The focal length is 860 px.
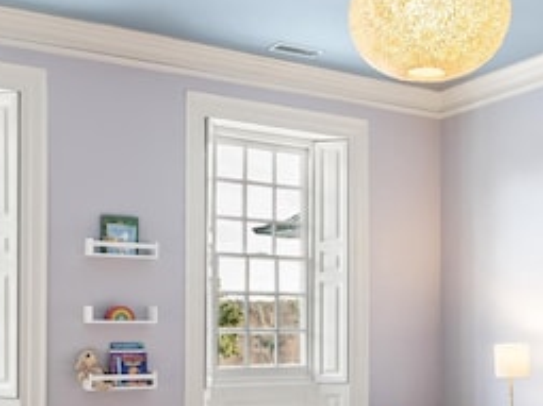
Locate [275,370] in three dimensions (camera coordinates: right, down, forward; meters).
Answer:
(0.03, 1.12, 5.63)

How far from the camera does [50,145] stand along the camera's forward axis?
4.75 meters

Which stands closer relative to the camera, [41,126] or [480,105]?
[41,126]

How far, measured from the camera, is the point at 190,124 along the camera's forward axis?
5.21m

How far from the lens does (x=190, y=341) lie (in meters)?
5.04

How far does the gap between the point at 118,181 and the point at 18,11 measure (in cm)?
103

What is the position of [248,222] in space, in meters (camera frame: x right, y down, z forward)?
(-0.15, 0.13, 5.71)

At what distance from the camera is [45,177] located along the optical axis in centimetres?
470

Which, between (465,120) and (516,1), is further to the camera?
(465,120)

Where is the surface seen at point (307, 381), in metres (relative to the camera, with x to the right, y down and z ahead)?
(0.25, 1.21, 5.71)

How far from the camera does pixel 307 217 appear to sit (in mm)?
5936

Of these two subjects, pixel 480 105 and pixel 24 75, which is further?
pixel 480 105

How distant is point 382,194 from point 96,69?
208 centimetres

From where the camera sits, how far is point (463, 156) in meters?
5.99

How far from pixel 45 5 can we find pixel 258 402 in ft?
8.90

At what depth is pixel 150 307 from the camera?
194 inches

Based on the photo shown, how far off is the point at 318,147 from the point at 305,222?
20.2 inches

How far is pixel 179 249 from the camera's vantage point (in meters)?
5.08

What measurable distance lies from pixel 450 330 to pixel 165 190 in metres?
2.27

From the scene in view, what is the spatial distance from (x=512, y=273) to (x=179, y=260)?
212 centimetres

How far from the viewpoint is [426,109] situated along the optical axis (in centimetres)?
615
